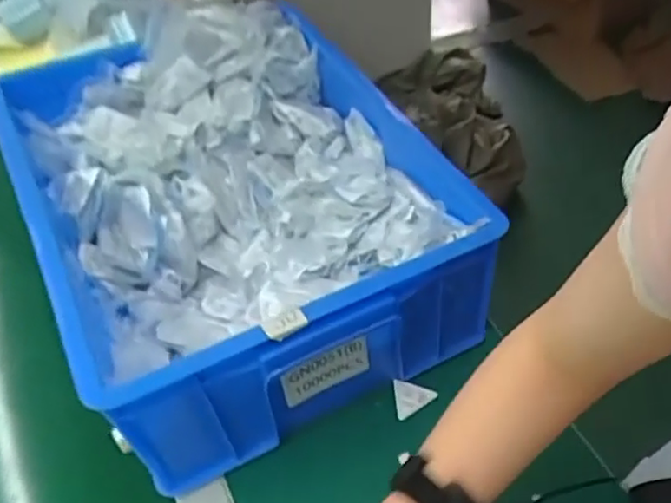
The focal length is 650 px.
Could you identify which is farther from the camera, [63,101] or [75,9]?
[75,9]

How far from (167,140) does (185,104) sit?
0.058 metres

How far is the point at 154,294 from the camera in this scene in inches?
25.12

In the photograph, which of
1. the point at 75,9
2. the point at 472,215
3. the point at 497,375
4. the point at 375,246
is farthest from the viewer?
the point at 75,9

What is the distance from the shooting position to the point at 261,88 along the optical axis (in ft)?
2.317

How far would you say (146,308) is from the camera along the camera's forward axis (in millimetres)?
633

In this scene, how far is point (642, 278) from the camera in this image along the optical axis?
265 millimetres

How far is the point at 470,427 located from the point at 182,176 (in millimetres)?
416

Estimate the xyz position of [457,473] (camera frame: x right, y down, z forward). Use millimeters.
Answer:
(73, 133, 375)

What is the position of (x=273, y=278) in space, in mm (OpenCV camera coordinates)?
(-56, 26, 615)

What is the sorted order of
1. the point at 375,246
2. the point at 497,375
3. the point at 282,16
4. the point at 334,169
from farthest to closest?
1. the point at 282,16
2. the point at 334,169
3. the point at 375,246
4. the point at 497,375

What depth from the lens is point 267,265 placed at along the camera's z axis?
2.064 feet

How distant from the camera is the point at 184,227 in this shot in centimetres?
64.1

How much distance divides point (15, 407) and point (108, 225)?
2.322ft

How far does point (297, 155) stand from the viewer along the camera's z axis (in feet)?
2.319

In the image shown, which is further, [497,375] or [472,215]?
[472,215]

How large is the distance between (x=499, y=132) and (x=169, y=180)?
4.578 feet

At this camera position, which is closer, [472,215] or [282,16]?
[472,215]

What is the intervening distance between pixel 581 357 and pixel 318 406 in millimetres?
291

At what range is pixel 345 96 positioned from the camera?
0.707 meters

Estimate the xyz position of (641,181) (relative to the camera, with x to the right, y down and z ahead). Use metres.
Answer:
(0.132, -0.030, 0.268)

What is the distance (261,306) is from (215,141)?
0.678ft

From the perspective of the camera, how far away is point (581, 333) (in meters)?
0.343
